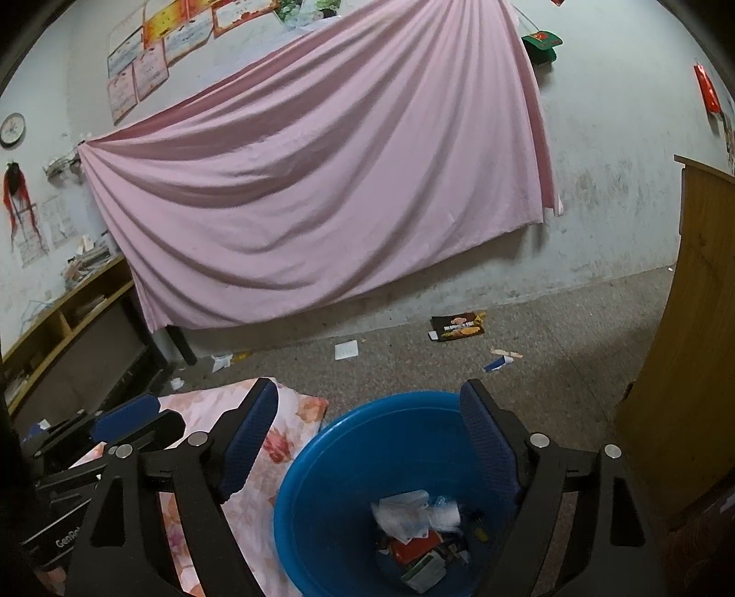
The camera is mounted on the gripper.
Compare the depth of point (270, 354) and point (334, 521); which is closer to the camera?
point (334, 521)
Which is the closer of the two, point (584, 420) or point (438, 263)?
point (584, 420)
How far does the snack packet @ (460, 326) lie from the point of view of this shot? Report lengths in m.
1.087
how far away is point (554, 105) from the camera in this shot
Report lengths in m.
0.671
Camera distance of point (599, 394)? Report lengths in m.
0.610
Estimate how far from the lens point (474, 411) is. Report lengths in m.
0.094
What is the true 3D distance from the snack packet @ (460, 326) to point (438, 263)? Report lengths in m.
0.267
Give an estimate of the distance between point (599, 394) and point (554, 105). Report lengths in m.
1.023
